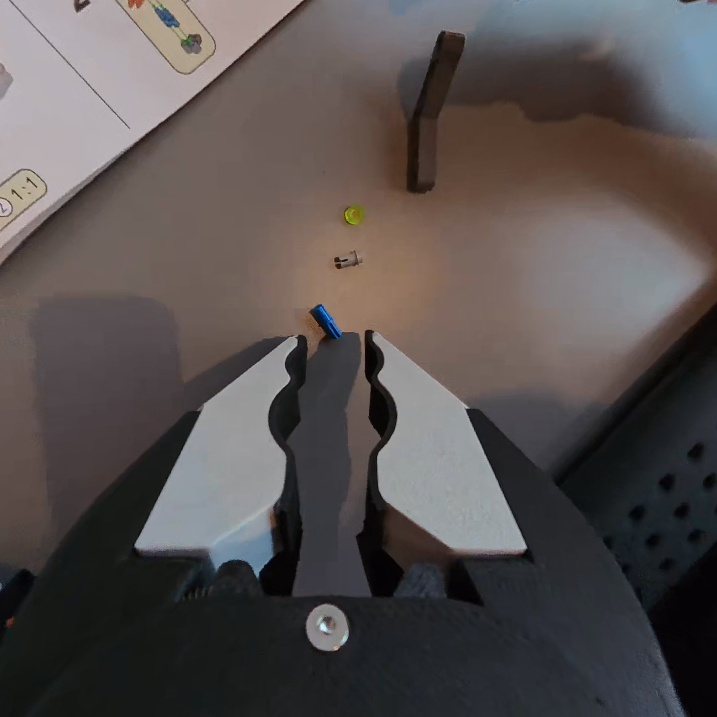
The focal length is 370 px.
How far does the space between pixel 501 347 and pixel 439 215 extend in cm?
6.9

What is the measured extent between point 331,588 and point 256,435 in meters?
0.130

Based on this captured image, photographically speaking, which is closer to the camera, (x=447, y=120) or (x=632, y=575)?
(x=447, y=120)

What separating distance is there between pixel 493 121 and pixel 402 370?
0.131m

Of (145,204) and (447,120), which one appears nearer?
(145,204)

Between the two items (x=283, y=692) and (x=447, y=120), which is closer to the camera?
(x=283, y=692)

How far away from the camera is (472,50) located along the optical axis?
0.535 feet

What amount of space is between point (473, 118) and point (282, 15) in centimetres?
8.6

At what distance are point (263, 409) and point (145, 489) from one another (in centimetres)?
3.2

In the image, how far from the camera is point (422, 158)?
155 mm

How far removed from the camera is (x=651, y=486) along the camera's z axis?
18.6 centimetres

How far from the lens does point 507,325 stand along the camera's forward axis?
183mm

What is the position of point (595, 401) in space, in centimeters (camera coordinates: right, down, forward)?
(12.5, 2.4, 20.2)

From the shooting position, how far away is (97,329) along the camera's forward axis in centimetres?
13.6

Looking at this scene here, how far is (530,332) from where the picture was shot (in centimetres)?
18.7

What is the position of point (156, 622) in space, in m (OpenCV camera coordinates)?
(-0.028, 0.036, 0.048)

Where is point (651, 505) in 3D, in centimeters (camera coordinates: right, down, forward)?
(14.4, 7.3, 18.7)

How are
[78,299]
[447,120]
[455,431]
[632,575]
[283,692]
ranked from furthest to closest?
[632,575], [447,120], [78,299], [455,431], [283,692]

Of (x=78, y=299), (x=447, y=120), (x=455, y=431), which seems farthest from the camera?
(x=447, y=120)

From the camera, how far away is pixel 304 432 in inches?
6.40

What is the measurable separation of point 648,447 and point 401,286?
0.145 metres

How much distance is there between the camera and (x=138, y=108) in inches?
5.09

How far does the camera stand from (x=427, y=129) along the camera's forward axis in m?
0.154
